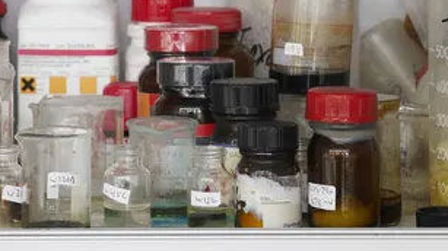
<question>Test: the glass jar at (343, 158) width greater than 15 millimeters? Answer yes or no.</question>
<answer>yes</answer>
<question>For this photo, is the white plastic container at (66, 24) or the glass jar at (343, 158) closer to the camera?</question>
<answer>glass jar</answer>
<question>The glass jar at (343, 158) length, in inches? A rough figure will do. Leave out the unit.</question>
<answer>3</answer>
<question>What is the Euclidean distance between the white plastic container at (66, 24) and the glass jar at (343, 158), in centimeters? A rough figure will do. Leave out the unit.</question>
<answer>23</answer>
